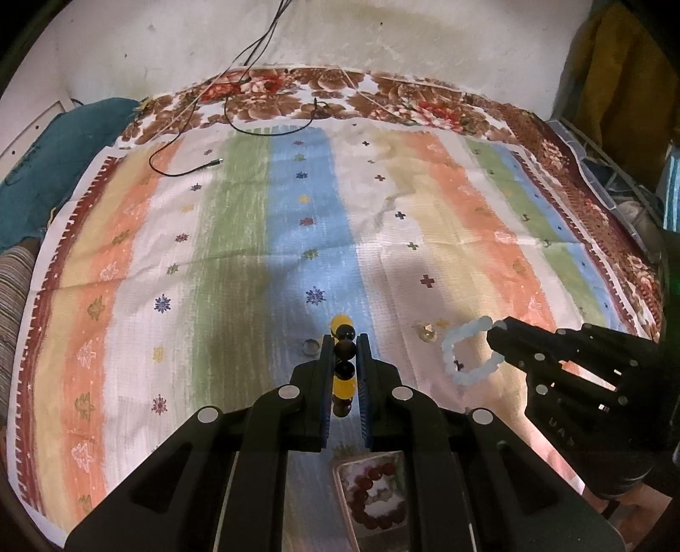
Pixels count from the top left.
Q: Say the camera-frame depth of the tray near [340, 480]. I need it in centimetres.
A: About 19.0 centimetres.
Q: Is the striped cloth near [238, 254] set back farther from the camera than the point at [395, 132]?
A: No.
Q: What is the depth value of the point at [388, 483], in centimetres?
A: About 18.9 centimetres.
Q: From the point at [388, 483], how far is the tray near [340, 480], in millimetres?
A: About 46 millimetres.
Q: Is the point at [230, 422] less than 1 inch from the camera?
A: No.
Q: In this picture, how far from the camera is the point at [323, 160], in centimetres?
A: About 45.3 centimetres.
